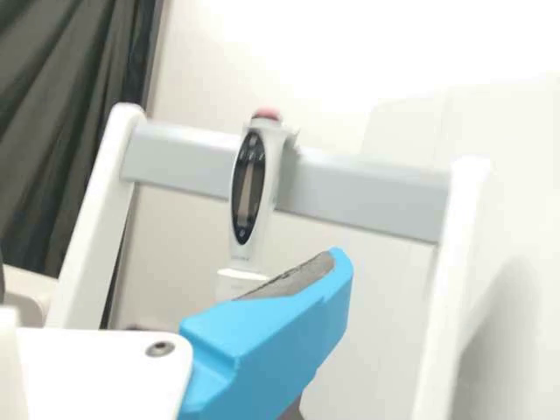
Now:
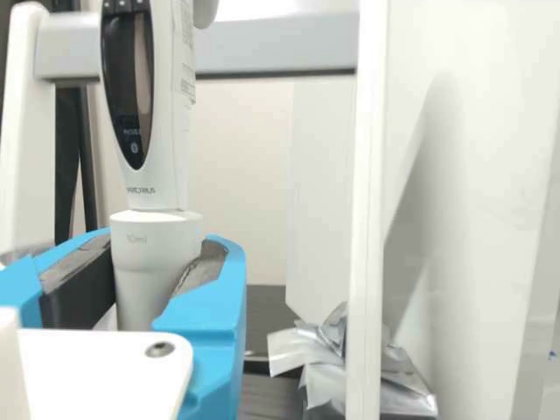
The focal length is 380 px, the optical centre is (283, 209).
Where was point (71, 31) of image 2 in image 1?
[166, 141]
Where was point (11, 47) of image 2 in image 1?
[106, 144]
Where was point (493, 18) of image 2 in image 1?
out of view
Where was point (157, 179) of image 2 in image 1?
moved
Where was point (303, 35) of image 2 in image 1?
[392, 195]
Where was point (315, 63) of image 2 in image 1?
[400, 224]
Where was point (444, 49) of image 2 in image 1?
[530, 226]
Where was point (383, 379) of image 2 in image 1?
out of view
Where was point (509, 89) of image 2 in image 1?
out of view
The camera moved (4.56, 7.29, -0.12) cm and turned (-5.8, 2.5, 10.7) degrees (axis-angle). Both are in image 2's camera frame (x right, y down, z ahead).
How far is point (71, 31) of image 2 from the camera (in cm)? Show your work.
Same point in image 1: (166, 141)
Lens distortion: small
Corrected for the turn = (166, 141) rotated by (5.8, -2.5, -10.7) degrees = (130, 125)
Disparity in y = 125 - 31 = 94 px
Pixels from centre = 125 - 209 = -84 px
Depth = (focal length × move down - pixels from centre × move ahead) / disparity = (380 × 7.29 - (-84) × (-0.12)) / 94 = (2770.2 - 10.08) / 94 = 2760.12 / 94 = 29.4 cm
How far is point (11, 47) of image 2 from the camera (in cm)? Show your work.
Same point in image 1: (106, 144)
Lens distortion: small
Corrected for the turn = (106, 144) rotated by (5.8, -2.5, -10.7) degrees = (69, 139)
Disparity in y = 139 - 47 = 92 px
Pixels from centre = 139 - 209 = -70 px
Depth = (focal length × move down - pixels from centre × move ahead) / disparity = (380 × 7.29 - (-70) × (-0.12)) / 92 = (2770.2 - 8.4) / 92 = 2761.8 / 92 = 30.0 cm
